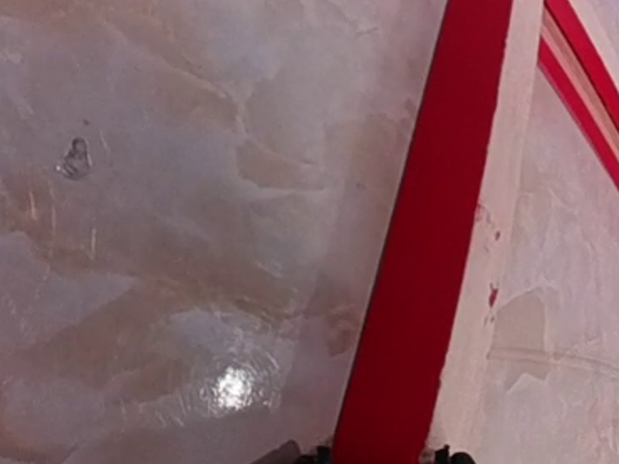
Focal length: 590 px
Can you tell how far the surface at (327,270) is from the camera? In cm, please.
It's 10.9 centimeters away.
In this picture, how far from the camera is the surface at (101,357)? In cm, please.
The surface at (101,357) sits about 7.7 centimeters away.
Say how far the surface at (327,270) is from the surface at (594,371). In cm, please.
About 15.3 centimeters apart.
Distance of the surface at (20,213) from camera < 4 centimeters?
No.
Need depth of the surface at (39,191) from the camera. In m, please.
The depth is 0.072 meters.
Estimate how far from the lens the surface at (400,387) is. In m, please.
0.104 meters from the camera.
